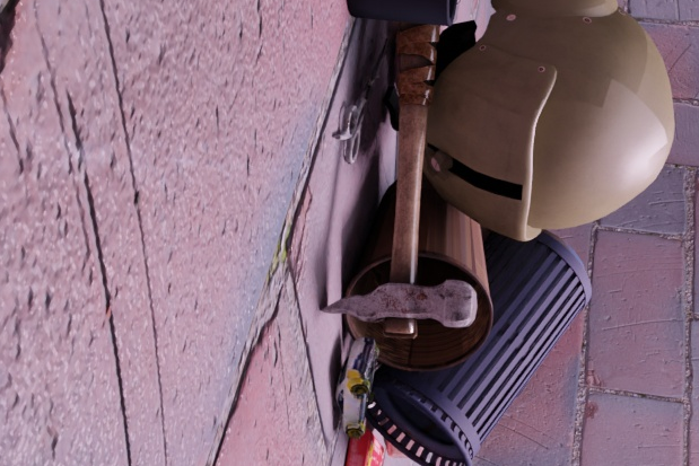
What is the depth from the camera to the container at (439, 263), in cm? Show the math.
Edge pixels: (425, 177), (425, 370)
True size across the line of sight ≈ 18.3 cm
Apparent size = 370 − 177 = 193 px
Focal length ≈ 1040 px
Depth = focal length × true size ÷ apparent size = 1040 × 18.3 ÷ 193 = 98.6 cm
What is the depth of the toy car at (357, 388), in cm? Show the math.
Edge pixels: (364, 337), (348, 436)
True size across the line of sight ≈ 9.0 cm
Apparent size = √((364 − 348)² + (436 − 337)²) = 100 px
Depth = focal length × true size ÷ apparent size = 1040 × 9.0 ÷ 100 = 93.6 cm
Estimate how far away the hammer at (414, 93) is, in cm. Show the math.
Edge pixels: (438, 26), (360, 321)
True size across the line of sight ≈ 24.7 cm
Apparent size = √((438 − 360)² + (321 − 26)²) = 305 px
Depth = focal length × true size ÷ apparent size = 1040 × 24.7 ÷ 305 = 84.2 cm
